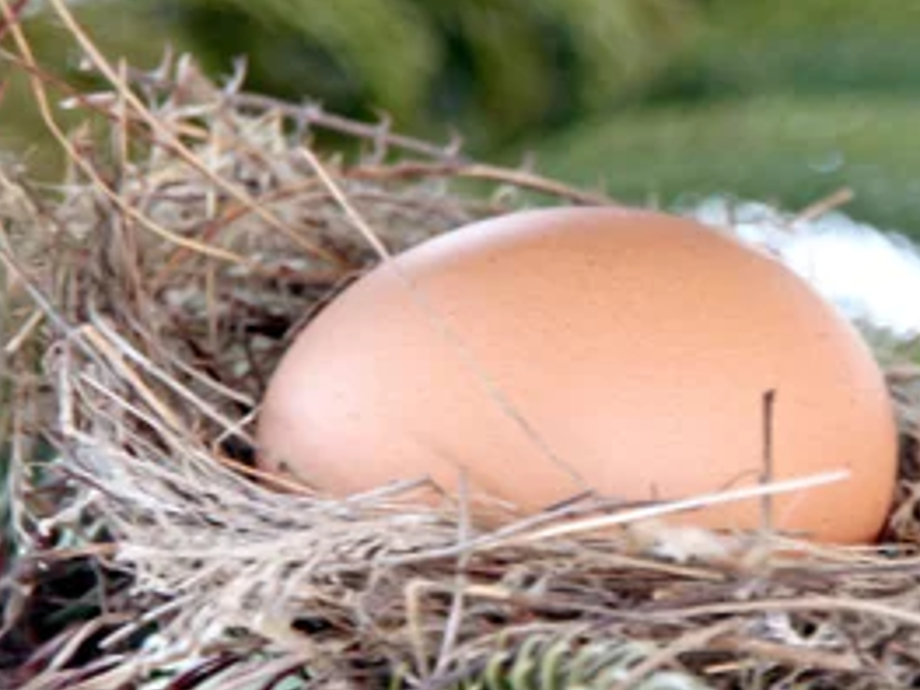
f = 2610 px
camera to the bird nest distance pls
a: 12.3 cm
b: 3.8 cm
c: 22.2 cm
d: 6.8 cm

c

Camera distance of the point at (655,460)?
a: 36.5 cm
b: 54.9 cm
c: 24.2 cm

c

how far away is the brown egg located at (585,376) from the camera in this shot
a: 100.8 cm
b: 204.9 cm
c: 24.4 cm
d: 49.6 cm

c

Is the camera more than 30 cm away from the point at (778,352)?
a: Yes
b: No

b

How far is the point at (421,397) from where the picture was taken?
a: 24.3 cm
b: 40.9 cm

a

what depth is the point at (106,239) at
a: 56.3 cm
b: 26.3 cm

b

